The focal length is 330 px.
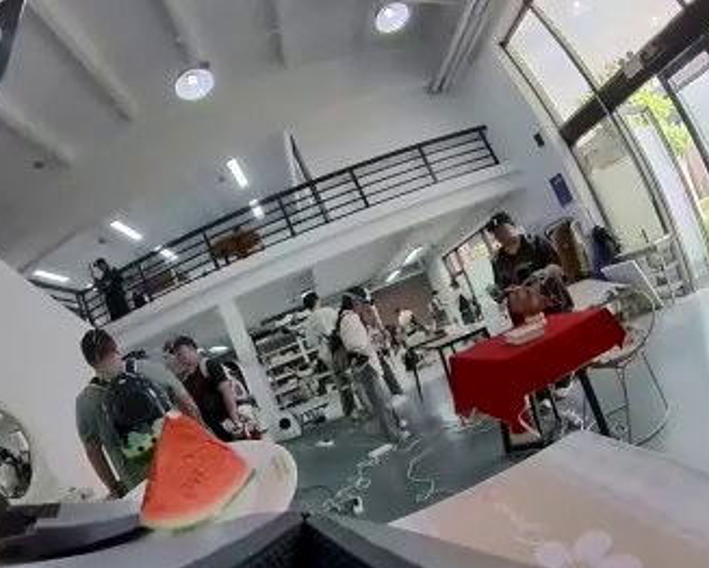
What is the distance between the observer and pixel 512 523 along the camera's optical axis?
0.52 m

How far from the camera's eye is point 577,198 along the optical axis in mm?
4290

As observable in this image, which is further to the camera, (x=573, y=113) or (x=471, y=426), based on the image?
(x=573, y=113)

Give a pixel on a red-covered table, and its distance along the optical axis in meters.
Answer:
[540,352], 1.462 meters

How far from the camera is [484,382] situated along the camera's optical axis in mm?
1679

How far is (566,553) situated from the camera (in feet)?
1.27

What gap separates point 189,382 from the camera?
230.9 centimetres

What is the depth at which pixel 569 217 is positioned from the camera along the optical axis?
177.16 inches

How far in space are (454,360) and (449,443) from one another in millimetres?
887

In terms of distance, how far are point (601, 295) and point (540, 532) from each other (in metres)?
3.65

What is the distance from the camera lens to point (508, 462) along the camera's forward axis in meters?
1.79

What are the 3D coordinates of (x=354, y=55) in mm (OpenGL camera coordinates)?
(106, 4243, -5700)

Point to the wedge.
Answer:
(189, 473)

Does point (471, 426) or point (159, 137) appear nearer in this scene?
point (471, 426)

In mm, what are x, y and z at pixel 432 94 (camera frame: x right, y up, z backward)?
(1475, 3501, -5852)

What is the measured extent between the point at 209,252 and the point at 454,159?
437.7 cm

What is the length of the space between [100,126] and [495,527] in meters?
7.14

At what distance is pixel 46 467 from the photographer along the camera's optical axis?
1.32 m

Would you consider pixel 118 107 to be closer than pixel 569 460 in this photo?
No
